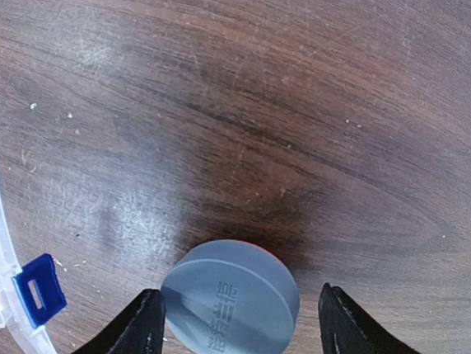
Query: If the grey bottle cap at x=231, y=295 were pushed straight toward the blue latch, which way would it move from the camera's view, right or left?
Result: left
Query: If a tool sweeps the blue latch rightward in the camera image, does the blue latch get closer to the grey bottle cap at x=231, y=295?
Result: yes
